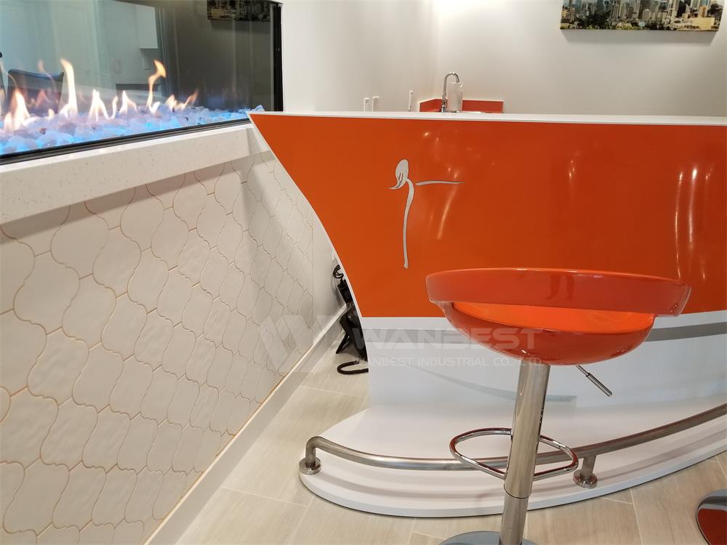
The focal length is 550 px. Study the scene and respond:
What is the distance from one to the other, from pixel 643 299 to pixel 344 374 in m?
1.66

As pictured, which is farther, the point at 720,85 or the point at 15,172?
the point at 720,85

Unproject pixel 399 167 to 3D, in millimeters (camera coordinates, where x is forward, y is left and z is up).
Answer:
(1587, -103, 302)

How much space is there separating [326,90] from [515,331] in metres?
1.80

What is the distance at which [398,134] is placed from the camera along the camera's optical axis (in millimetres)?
1557

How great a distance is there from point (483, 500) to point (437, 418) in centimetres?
32

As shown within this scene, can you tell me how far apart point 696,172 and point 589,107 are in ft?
9.61

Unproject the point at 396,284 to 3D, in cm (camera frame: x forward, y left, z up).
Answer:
(173, -10, -4)

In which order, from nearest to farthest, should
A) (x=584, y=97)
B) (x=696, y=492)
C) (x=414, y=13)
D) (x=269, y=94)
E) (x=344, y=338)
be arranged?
1. (x=696, y=492)
2. (x=269, y=94)
3. (x=344, y=338)
4. (x=414, y=13)
5. (x=584, y=97)

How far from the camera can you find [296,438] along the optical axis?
195 cm

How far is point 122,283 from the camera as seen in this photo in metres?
1.23

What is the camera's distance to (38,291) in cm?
101

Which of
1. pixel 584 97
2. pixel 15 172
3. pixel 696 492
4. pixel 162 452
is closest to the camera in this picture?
pixel 15 172

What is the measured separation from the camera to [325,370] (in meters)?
2.41

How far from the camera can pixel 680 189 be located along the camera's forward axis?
161 cm

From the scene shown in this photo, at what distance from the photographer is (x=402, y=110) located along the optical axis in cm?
365

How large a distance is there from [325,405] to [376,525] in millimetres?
626

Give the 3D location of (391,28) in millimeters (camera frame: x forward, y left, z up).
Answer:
(3195, -162, 1410)

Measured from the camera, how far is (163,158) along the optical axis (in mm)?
1294

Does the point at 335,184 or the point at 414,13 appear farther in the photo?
the point at 414,13

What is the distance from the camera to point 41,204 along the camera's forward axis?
96 centimetres

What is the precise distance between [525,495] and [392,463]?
48 centimetres

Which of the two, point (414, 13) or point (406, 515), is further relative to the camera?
point (414, 13)
